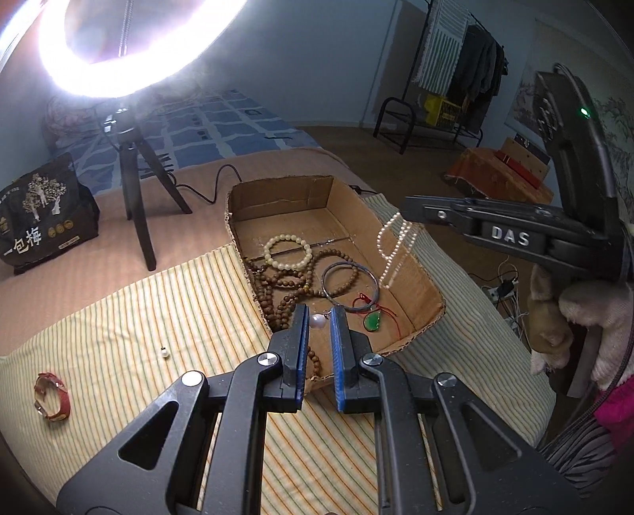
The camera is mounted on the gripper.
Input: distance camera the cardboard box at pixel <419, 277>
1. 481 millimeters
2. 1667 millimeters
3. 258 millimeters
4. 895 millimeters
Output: 3
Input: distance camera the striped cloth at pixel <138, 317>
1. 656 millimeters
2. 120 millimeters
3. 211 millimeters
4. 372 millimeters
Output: 3
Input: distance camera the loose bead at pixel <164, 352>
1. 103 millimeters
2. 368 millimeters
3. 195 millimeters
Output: 3
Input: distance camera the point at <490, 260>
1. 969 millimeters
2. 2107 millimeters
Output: 1
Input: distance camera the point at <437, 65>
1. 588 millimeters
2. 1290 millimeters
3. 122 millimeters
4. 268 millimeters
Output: 2
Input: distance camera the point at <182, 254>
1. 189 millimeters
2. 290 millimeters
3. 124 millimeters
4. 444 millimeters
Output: 2
